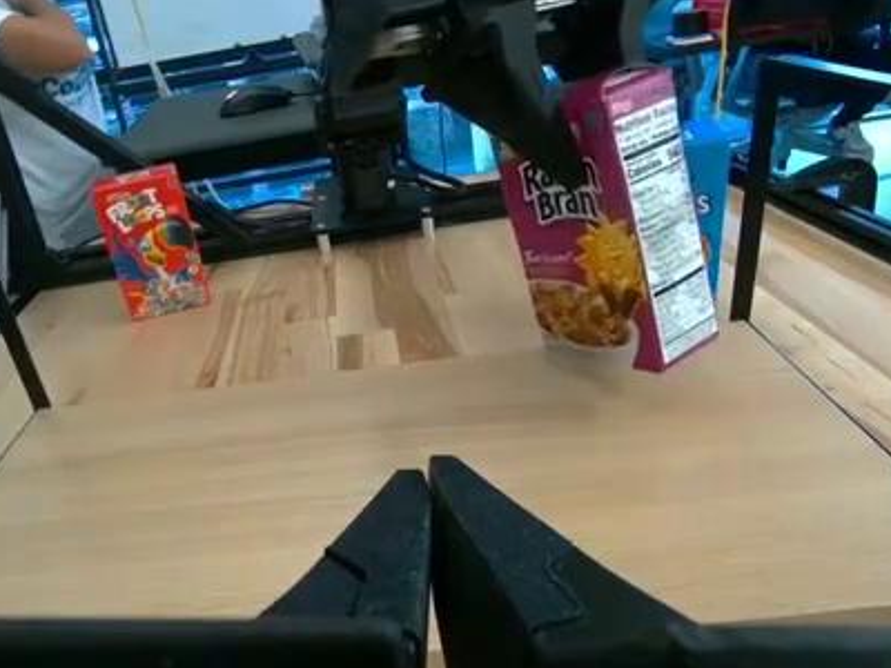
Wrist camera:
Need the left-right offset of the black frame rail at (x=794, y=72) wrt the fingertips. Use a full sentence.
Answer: The left/right gap between the gripper fingers and the black frame rail at (x=794, y=72) measures 0.183 m right.
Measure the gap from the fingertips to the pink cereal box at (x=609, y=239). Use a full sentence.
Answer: The separation between the fingertips and the pink cereal box at (x=609, y=239) measures 0.231 m.
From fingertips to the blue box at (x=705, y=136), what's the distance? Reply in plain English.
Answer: Distance from the fingertips to the blue box at (x=705, y=136): 0.410 m.
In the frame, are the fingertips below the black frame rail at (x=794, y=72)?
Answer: Yes.
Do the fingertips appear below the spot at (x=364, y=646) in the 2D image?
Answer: No.
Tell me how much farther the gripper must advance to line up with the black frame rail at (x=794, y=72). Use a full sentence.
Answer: Measured along the approach axis, the fingertips are short of the black frame rail at (x=794, y=72) by 0.250 m.
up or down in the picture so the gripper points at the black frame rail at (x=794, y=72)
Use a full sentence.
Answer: Seen from the hand camera, aiming at the black frame rail at (x=794, y=72) calls for a shift up.
